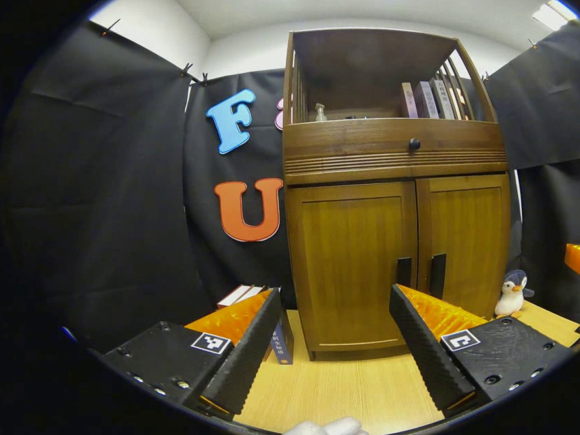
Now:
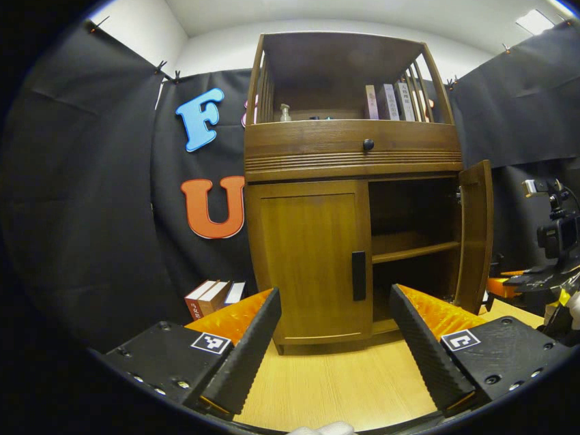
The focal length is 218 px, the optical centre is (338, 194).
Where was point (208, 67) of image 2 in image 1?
[236, 69]
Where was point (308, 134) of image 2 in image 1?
[351, 134]
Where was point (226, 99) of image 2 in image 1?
[257, 100]
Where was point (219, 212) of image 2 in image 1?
[254, 214]
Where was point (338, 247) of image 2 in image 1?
[382, 251]
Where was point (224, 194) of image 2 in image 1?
[259, 196]
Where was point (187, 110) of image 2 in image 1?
[218, 112]
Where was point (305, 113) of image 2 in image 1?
[340, 113]
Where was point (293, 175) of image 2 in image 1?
[335, 177]
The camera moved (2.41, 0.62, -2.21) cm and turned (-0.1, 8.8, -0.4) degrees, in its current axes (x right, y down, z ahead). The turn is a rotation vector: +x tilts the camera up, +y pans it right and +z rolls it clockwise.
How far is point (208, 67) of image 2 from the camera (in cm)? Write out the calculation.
Same point in image 1: (236, 69)
Lens distortion: too large to triangulate
Depth ≈ 98.6 cm
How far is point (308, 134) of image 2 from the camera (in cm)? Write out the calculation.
Same point in image 1: (351, 134)
Lens distortion: too large to triangulate
Depth ≈ 45.8 cm
